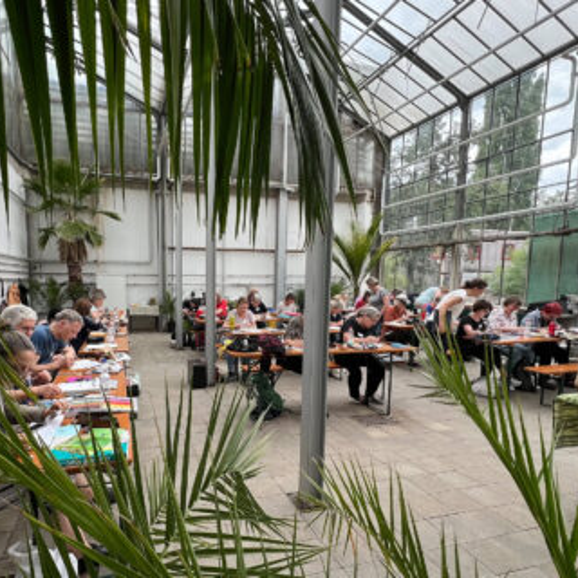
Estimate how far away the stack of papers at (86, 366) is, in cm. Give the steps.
Edge pixels: (73, 363), (98, 366)
Real span ~ 24.5 cm
Span in pixels = sqrt((98 - 73)**2 + (366 - 363)**2) = 25 px
Focal length ~ 420 px
Distance = focal length * real span / span in pixels = 420 * 24.5 / 25 = 411.6 cm
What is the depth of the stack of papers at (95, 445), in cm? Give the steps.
Edge pixels: (50, 452), (130, 439)
Real span ~ 39.0 cm
Span in pixels = sqrt((130 - 50)**2 + (452 - 439)**2) = 81 px
Distance = focal length * real span / span in pixels = 420 * 39.0 / 81 = 202.2 cm
